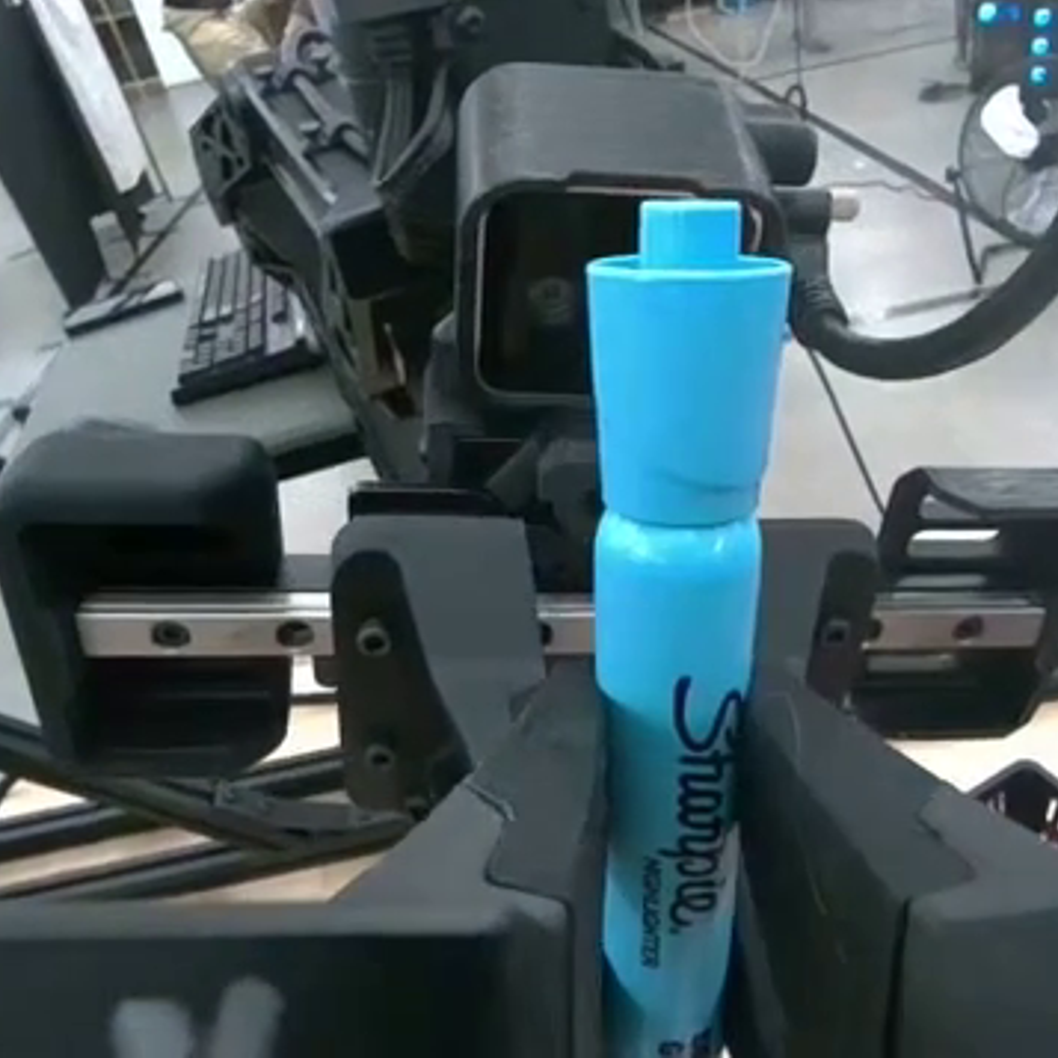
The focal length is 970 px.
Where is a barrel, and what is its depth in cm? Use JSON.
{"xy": [680, 807], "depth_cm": 9.4}
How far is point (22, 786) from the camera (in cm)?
63.5
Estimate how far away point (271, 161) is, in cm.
39.7
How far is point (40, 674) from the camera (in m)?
0.15
